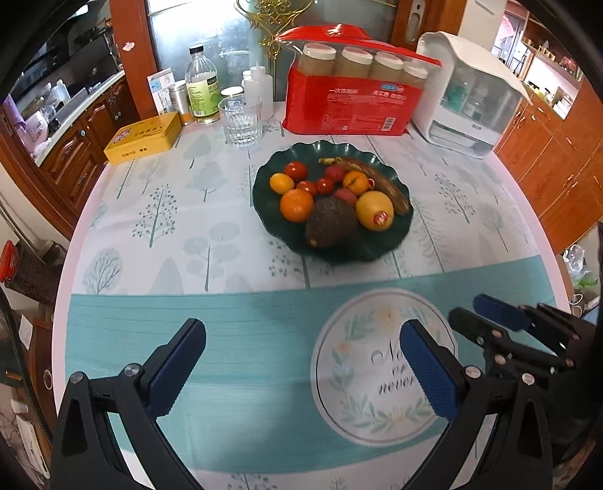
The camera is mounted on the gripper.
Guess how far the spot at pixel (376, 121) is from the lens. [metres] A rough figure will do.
0.41 metres
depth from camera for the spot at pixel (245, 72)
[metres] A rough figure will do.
0.39 metres
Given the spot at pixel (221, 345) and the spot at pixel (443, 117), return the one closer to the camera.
The spot at pixel (221, 345)
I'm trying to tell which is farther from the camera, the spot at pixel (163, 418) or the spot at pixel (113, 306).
The spot at pixel (113, 306)
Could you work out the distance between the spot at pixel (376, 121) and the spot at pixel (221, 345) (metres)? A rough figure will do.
0.49 metres
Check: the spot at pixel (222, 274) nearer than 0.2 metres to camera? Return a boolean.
False
